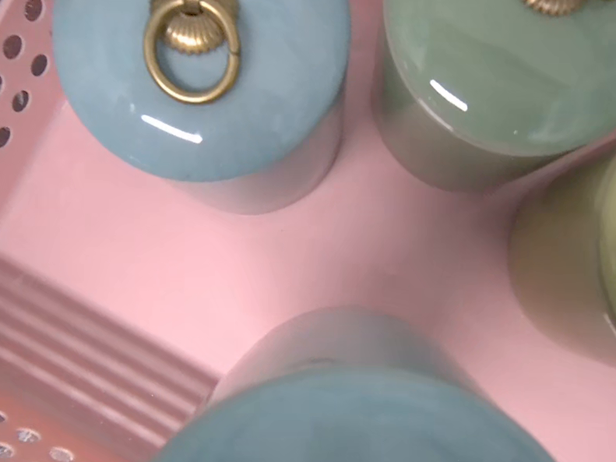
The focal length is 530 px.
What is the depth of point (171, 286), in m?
0.22
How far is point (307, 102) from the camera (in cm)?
13.9
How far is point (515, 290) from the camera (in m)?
0.22
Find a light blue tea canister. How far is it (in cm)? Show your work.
Location: (200, 15)
Edges: (53, 27), (348, 52)
Size in the image = √((348 − 53)² + (52 − 27)²) = 296 px
Real size ≈ 7.8 cm
Distance = focal length × real size ÷ size in the image = 530 × 7.8 ÷ 296 = 14.0 cm
